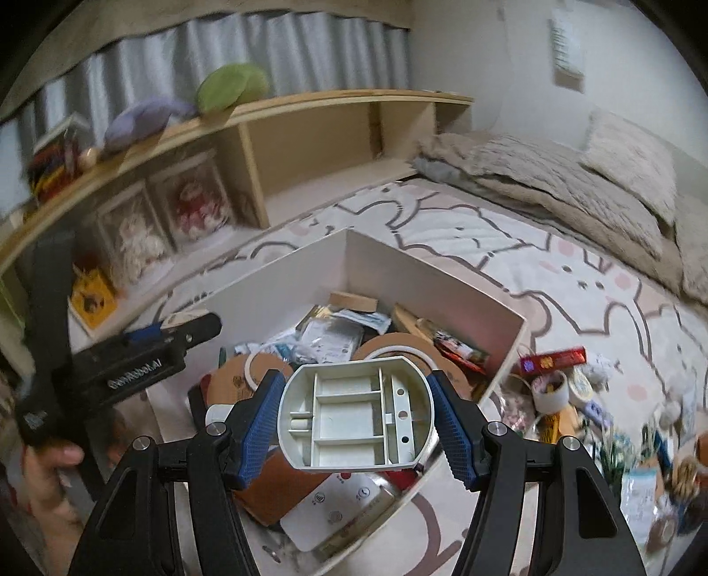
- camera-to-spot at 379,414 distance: 0.10 m
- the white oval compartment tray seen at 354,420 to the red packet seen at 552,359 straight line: 0.27 m
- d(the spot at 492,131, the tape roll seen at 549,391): 1.16 m
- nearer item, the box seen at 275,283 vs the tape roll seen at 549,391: the tape roll
